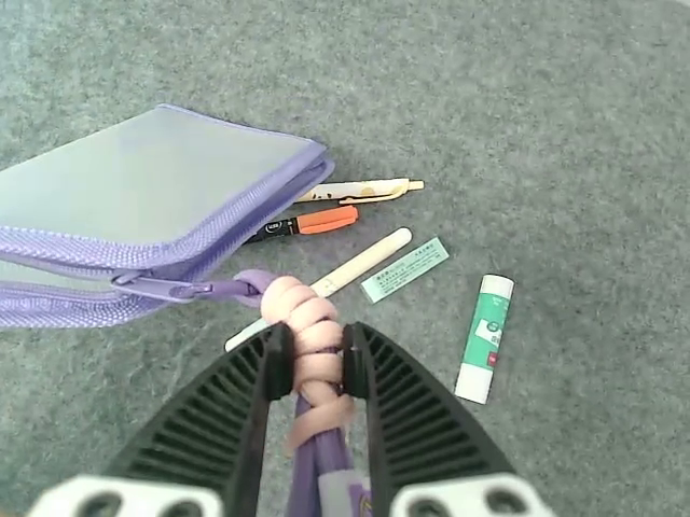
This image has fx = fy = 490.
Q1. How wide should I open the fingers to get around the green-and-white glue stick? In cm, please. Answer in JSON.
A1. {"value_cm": 2.0}

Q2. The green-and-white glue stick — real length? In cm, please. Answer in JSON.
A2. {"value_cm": 8.3}

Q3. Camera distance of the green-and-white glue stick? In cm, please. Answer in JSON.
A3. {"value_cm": 31.4}

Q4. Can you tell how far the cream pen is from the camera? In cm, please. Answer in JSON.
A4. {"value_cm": 33.8}

